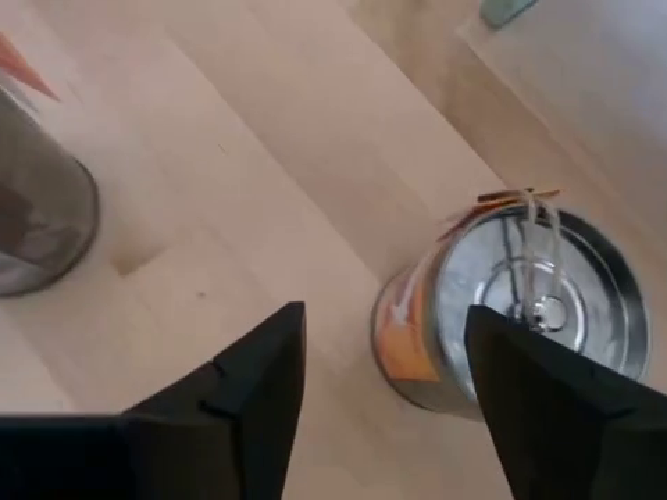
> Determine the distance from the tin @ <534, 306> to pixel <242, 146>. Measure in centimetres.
16.6 cm
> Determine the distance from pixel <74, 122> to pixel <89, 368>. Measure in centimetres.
12.3 cm
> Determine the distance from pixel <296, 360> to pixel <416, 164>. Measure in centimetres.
18.2 cm
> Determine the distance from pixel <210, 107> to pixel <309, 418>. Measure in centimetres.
16.8 cm
